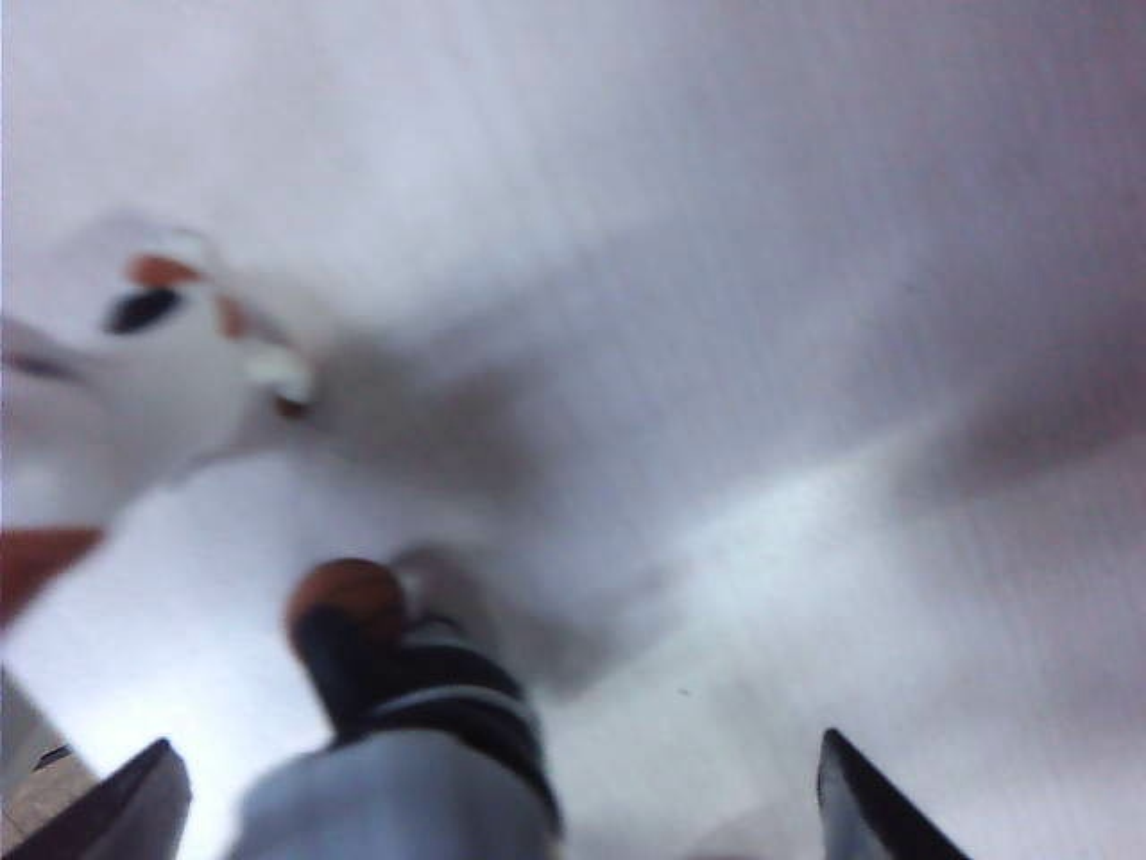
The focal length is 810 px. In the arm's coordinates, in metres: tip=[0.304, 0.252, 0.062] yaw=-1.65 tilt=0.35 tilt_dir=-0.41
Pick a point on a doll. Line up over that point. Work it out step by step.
Doll: at (421, 755)
Going straight down, the gripper lands at: (507, 744)
Gap right in the image ~ -0.008 m
Gap up in the image ~ 0.011 m
Image right, in the arm's axes = (cos(yaw), sin(yaw)) = (cos(-1.65), sin(-1.65)) = (-0.079, -0.997)
Image up, in the arm's axes = (-sin(yaw), cos(yaw)) = (0.997, -0.079)
Move = gap right * image right + gap up * image up = -0.008 * (-0.079, -0.997) + 0.011 * (0.997, -0.079) = (0.012, 0.007) m
New position = tip + move = (0.304, 0.252) + (0.012, 0.007) = (0.316, 0.259) m
Length of the move = sqrt(0.012**2 + 0.007**2) = 0.014 m
Lined up before moving (within 0.02 m)? 0.014 < 0.02, so yes
